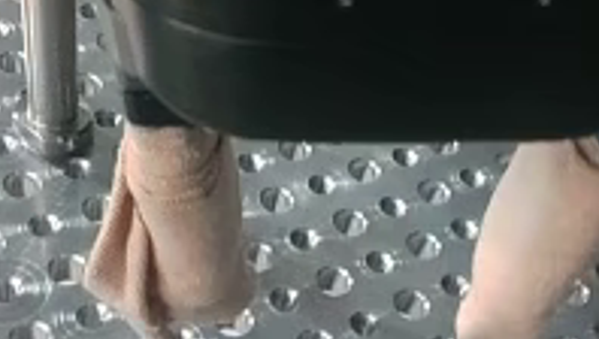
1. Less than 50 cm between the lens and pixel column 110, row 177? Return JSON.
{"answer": true}
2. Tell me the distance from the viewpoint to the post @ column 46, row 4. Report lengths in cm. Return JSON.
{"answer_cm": 20.7}
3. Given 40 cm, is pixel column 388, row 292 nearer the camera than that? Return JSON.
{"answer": true}
